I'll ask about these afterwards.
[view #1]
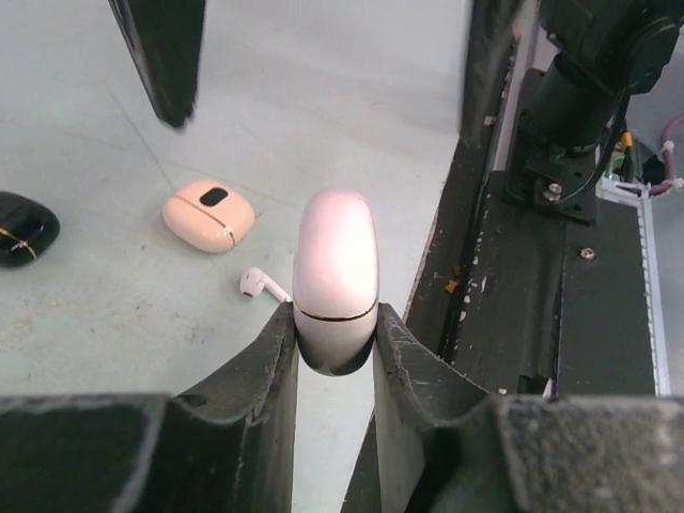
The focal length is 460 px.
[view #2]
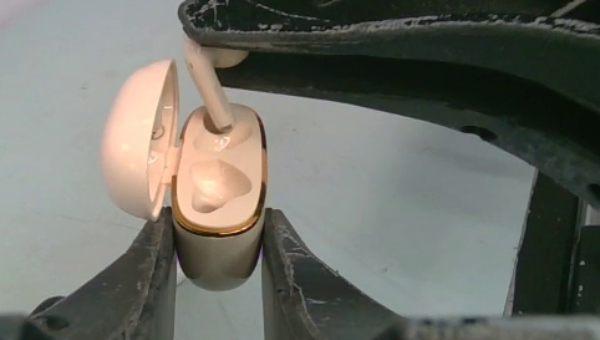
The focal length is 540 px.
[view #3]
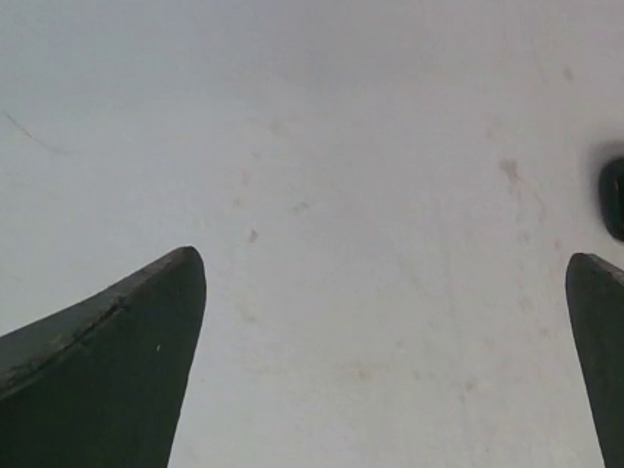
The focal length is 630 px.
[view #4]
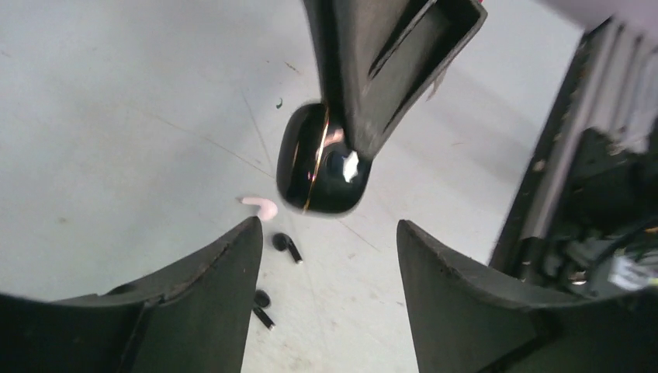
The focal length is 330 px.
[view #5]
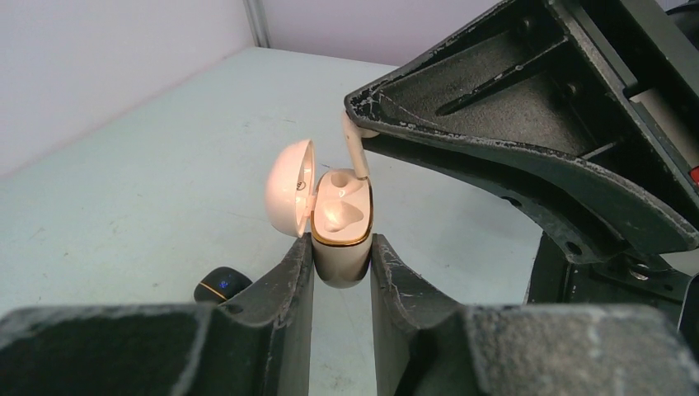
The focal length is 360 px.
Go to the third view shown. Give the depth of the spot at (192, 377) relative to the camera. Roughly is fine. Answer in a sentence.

I'd estimate 341 mm.

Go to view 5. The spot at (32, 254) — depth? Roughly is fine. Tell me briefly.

Around 404 mm.

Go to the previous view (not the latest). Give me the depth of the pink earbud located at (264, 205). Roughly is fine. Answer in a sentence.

It's 281 mm away.

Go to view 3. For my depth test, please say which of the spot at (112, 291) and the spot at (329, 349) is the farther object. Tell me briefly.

Farther: the spot at (329, 349)

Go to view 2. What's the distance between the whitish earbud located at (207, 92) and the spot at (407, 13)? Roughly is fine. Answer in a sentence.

I'd say 53 mm.

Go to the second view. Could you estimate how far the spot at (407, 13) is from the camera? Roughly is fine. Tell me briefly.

Looks like 126 mm.

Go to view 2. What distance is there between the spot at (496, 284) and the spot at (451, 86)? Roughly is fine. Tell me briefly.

Just about 237 mm.

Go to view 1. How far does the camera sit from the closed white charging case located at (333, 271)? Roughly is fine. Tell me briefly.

113 mm from the camera.

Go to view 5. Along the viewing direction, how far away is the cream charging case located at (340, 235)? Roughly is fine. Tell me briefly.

Depth: 122 mm.

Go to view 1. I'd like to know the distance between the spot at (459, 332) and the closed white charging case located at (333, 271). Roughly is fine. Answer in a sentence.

I'd say 183 mm.

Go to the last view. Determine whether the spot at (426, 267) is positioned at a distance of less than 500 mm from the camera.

Yes.

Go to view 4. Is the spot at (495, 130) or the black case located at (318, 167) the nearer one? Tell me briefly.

Closer: the black case located at (318, 167)

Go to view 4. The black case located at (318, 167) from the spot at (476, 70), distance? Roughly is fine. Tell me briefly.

Around 332 mm.

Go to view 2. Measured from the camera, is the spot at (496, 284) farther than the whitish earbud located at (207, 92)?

Yes.

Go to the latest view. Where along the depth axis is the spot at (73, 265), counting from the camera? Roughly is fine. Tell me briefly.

Roughly 386 mm.

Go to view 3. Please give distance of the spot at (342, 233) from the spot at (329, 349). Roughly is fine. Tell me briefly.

63 mm

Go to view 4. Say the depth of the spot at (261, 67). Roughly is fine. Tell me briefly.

Looks like 337 mm.

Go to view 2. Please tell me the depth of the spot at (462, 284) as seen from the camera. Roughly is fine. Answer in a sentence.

I'd say 343 mm.

